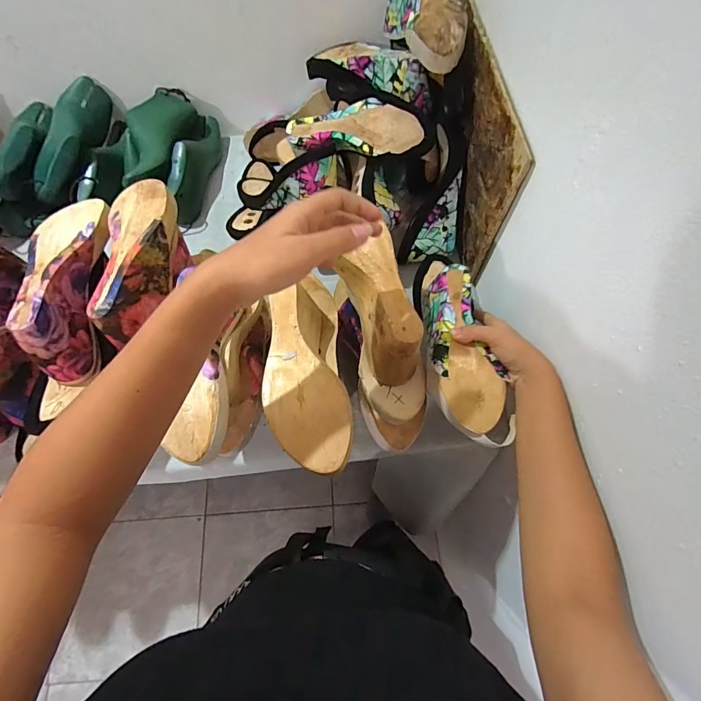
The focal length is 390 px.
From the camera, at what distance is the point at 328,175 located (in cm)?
59.2

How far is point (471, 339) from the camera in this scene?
0.436 m

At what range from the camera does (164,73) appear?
74.4 cm

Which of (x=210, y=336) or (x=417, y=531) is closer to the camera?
(x=210, y=336)

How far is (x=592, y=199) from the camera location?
1.160 ft

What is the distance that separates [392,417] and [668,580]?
0.263 meters

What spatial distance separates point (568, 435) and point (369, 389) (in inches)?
8.24

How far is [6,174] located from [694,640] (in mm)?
1035

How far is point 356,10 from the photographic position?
0.715 meters

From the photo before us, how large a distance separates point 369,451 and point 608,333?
1.127 feet

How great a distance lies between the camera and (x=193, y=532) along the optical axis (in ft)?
4.054

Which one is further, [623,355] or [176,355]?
[623,355]

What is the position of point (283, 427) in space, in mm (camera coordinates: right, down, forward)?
(-64, 73, 370)

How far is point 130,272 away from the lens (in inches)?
17.38

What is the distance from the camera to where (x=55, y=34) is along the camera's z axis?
67.8cm

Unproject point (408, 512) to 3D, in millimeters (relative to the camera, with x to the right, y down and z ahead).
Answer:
(137, 384, 928)

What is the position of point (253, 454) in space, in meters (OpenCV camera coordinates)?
(-0.143, 0.153, 0.579)

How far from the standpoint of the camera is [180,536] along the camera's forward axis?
4.045 ft

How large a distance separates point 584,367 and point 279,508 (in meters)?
1.111

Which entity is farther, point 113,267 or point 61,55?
point 61,55

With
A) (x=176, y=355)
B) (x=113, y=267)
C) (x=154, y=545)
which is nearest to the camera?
(x=176, y=355)

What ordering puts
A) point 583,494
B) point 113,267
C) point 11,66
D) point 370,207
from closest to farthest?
1. point 370,207
2. point 583,494
3. point 113,267
4. point 11,66

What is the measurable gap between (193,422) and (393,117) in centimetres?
49.5
